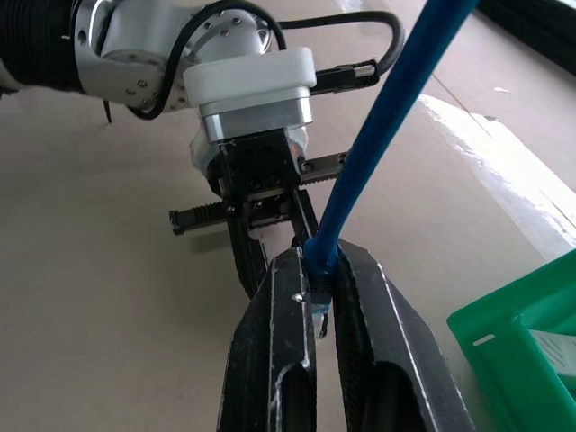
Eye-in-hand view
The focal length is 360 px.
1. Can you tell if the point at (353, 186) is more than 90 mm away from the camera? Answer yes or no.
no
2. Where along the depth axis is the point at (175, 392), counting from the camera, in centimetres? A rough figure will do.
17 cm from the camera.
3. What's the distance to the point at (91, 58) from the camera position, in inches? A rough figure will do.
Estimated at 8 in.
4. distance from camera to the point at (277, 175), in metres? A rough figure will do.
The camera is 0.18 m from the point at (277, 175).
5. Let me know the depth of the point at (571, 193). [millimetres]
About 263 mm.
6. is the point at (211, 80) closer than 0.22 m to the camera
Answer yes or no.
yes
